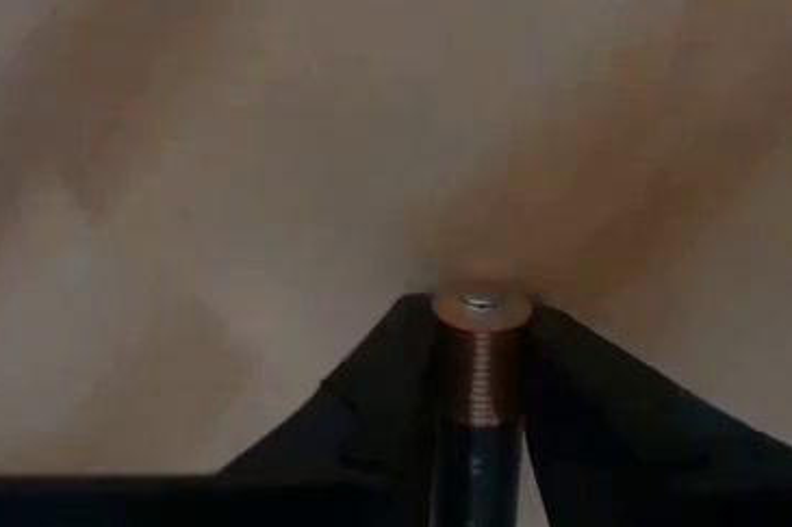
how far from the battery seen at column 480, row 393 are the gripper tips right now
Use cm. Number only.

1.6

